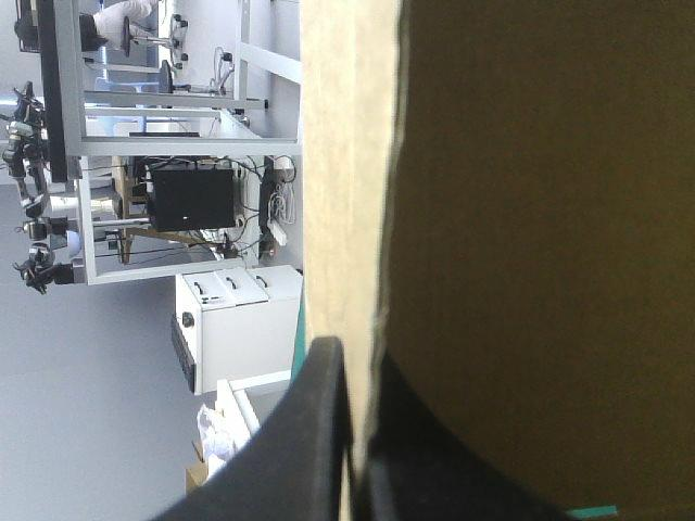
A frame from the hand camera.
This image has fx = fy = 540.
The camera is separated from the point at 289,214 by 2.96 meters.
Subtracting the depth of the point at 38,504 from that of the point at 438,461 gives -2.33 meters.
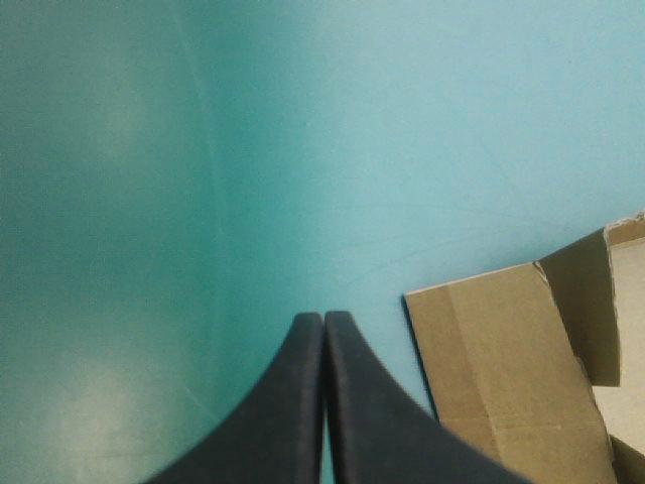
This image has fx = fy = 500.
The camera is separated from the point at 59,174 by 0.39 meters.
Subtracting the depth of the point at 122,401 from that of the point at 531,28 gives 0.07 meters.
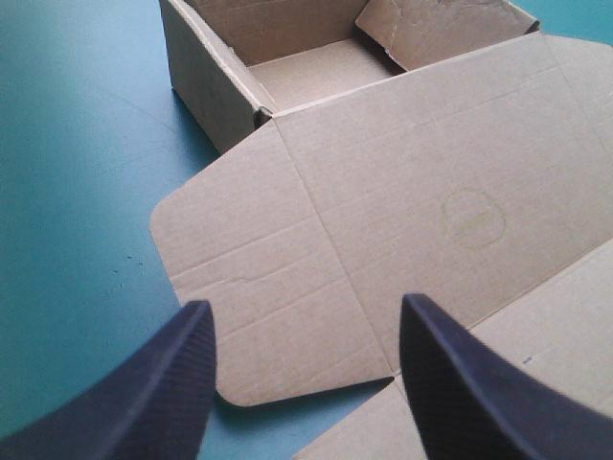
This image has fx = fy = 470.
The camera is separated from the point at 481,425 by 0.07 meters.
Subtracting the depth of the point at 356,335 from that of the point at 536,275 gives 0.05 meters.
